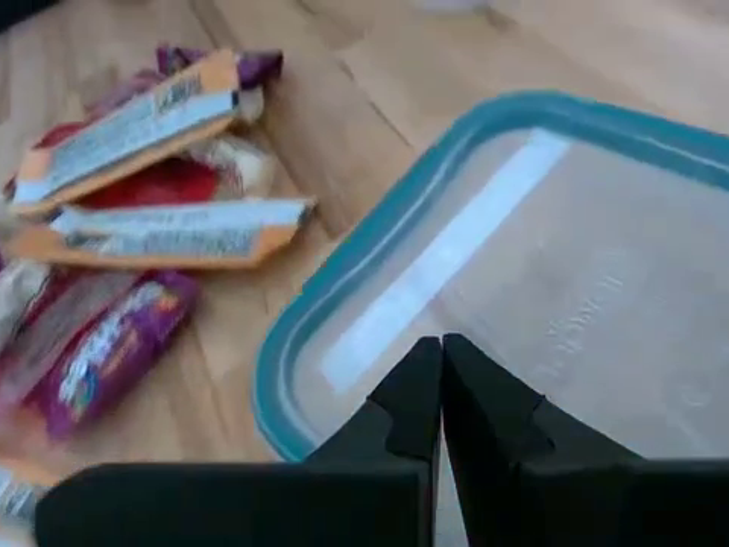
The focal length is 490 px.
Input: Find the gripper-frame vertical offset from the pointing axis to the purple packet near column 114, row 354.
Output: Down 43 millimeters.
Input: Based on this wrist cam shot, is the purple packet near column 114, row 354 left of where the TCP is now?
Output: Yes.
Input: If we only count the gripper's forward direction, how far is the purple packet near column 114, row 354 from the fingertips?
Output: 76 millimeters.
